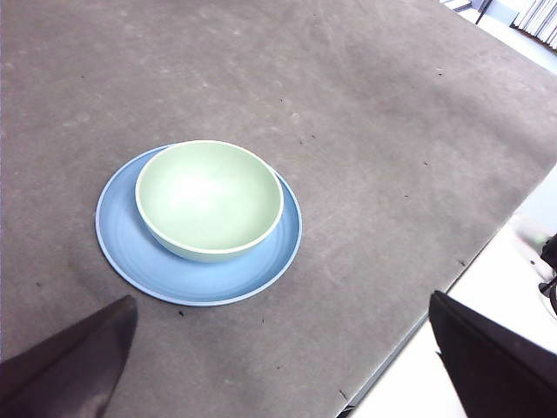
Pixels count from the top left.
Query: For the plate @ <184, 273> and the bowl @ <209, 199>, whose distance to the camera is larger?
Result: bowl
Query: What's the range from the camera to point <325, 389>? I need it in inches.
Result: 14
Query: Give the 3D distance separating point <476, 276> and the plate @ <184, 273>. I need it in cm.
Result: 33
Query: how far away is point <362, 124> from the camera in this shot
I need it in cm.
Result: 59
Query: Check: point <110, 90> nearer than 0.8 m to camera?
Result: yes
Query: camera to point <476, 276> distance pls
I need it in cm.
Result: 45
